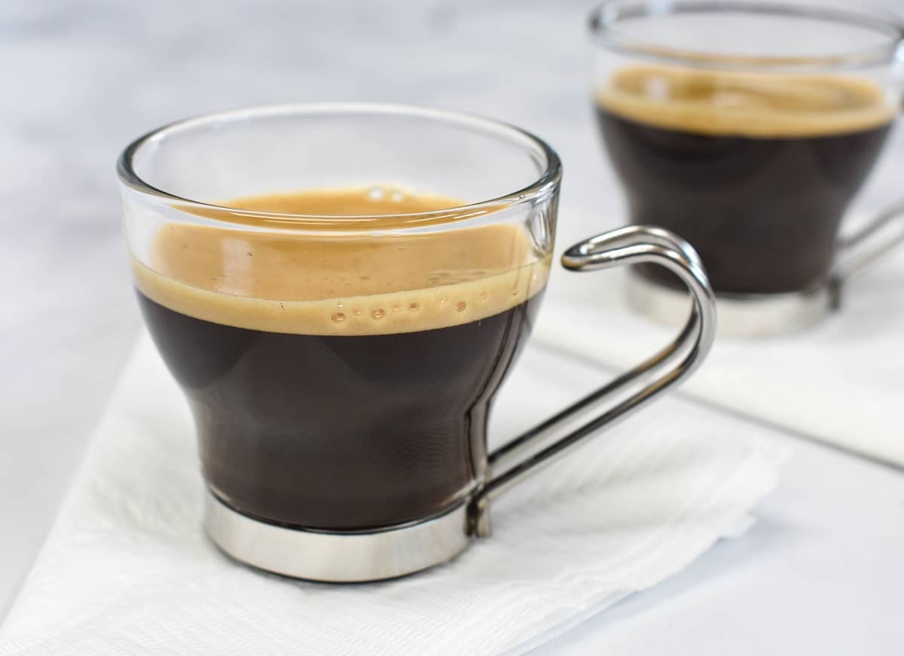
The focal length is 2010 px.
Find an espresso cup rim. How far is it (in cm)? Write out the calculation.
Location: (348, 108)
Opposite edges: (117, 163), (561, 166)
Size in pixels = √((561 − 117)² + (166 − 163)²) = 444 px
Physical size ≈ 6.9 cm
Distance from the camera = focal length × physical size / size in pixels = 2010 × 6.9 / 444 = 31.2 cm
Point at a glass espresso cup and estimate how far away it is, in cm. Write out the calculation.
Location: (362, 321)
Opposite edges: (123, 163), (561, 452)
Size in pixels = √((561 − 123)² + (452 − 163)²) = 525 px
Physical size ≈ 7.9 cm
Distance from the camera = focal length × physical size / size in pixels = 2010 × 7.9 / 525 = 30.2 cm
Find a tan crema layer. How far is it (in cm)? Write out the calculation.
Location: (342, 270)
Opposite edges: (132, 266), (548, 270)
Size in pixels = √((548 − 132)² + (270 − 266)²) = 416 px
Physical size ≈ 6.0 cm
Distance from the camera = focal length × physical size / size in pixels = 2010 × 6.0 / 416 = 29.0 cm
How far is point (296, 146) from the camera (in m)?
0.349
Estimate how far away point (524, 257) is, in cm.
29.8
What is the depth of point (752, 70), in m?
0.402
